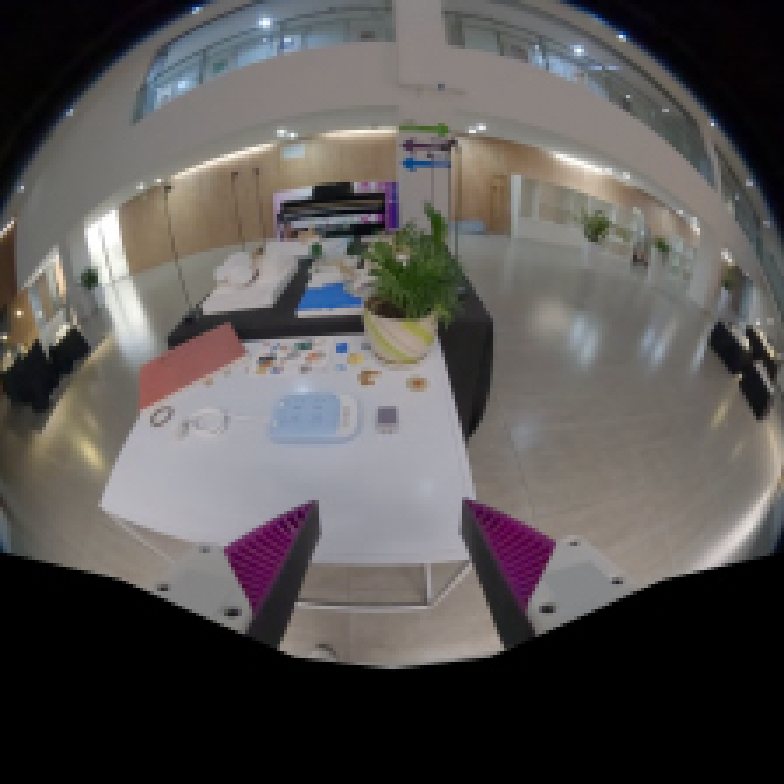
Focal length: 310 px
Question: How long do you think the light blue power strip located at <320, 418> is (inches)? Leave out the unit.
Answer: 6.7

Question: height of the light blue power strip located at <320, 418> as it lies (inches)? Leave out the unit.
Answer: 1.4

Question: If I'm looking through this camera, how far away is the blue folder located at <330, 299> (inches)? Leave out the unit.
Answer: 41.3

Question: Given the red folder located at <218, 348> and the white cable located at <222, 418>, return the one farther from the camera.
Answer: red folder

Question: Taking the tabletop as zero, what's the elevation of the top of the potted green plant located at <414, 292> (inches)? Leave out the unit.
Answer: 12.5

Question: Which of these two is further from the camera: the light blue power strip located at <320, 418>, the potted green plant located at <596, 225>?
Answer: potted green plant

